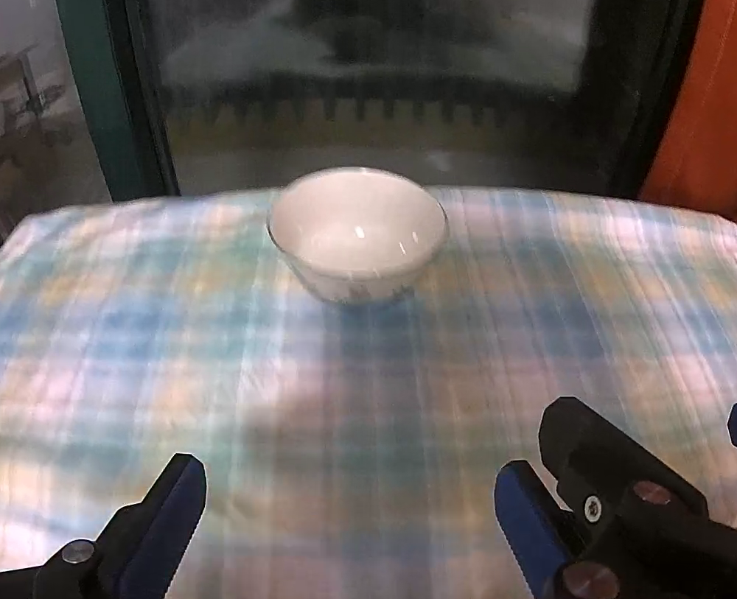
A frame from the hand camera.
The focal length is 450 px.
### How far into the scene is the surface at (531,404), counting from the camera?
Its depth is about 11.8 inches.

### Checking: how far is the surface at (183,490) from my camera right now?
Close to 3.8 inches.

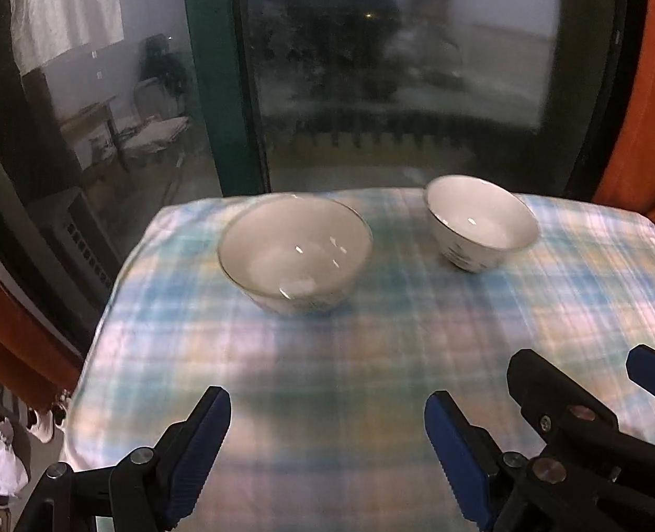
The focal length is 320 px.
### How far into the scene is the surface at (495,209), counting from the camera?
Its depth is about 12.9 inches.

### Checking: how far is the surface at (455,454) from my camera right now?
Close to 3.0 inches.

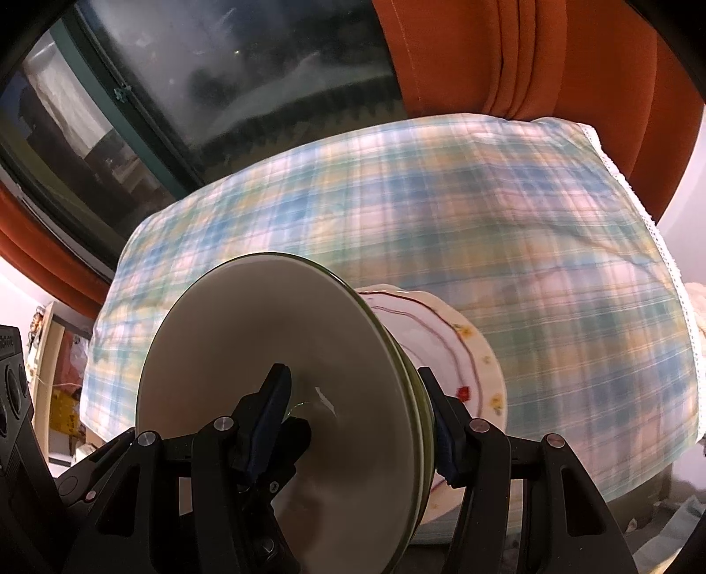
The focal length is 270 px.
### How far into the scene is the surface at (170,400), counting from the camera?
Its depth is about 4.1 inches.

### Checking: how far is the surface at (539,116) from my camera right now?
Close to 12.9 inches.

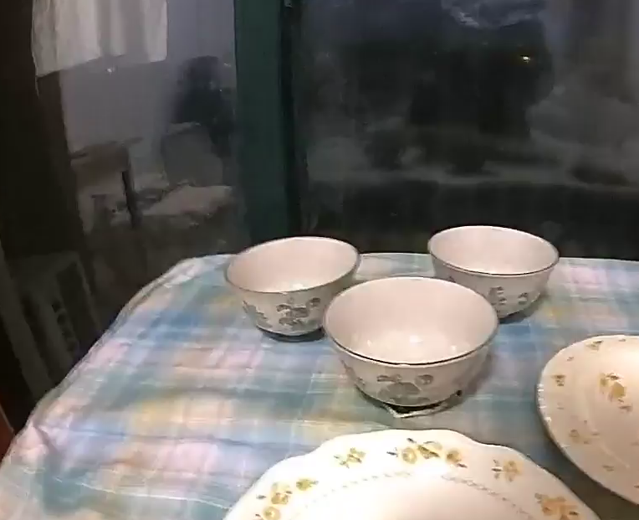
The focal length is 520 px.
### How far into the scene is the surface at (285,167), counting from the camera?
Its depth is about 29.8 inches.

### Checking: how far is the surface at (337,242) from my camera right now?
Close to 19.9 inches.

